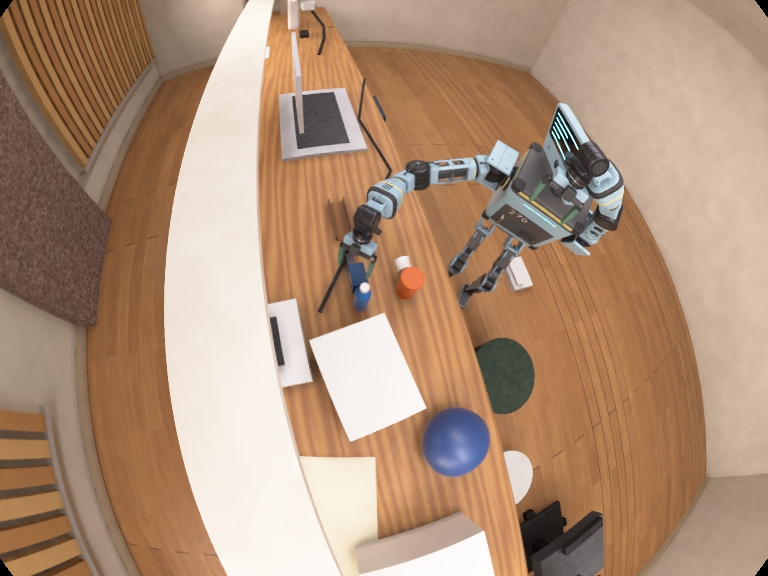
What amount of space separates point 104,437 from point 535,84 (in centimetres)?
823.6

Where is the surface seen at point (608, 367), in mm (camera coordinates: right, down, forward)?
(2224, 787, 2109)

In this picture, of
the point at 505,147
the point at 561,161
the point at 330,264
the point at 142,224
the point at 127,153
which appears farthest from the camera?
the point at 127,153

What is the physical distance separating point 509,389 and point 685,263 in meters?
4.253

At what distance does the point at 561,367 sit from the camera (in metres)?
2.034

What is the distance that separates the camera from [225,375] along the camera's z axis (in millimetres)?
578

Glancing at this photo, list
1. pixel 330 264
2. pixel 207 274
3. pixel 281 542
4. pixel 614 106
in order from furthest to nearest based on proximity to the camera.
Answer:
pixel 614 106 > pixel 330 264 > pixel 207 274 > pixel 281 542

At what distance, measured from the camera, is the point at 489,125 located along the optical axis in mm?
3115

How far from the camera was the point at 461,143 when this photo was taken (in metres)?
2.836

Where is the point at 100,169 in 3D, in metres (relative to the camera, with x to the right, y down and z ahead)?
(-3.049, -1.274, 1.743)

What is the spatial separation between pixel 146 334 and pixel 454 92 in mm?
4591

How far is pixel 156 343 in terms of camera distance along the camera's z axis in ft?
5.265

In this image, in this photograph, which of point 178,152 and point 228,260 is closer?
point 228,260

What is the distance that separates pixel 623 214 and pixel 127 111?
7.103 m

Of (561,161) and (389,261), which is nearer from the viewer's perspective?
(561,161)

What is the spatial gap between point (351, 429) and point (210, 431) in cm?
41.0

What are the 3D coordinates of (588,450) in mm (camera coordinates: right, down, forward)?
(1841, 1463, 1780)

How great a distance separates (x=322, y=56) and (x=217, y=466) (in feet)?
9.551

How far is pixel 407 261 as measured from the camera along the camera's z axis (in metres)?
1.138

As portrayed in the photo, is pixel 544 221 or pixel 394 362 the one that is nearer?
pixel 394 362

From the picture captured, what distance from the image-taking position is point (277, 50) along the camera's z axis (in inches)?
76.00

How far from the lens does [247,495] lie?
18.91 inches

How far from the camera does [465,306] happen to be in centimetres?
207.0
